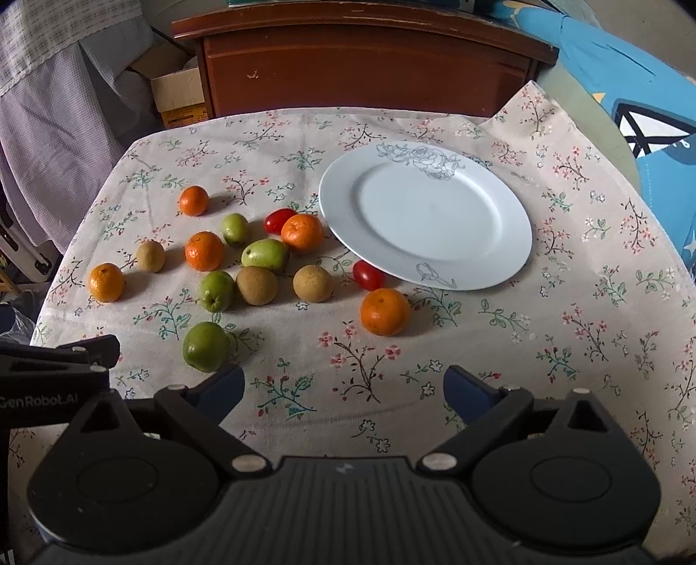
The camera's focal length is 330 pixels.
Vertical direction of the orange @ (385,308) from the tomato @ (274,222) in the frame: down
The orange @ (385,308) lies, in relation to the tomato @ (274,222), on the right side of it in the image.
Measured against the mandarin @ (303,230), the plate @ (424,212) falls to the right in the image.
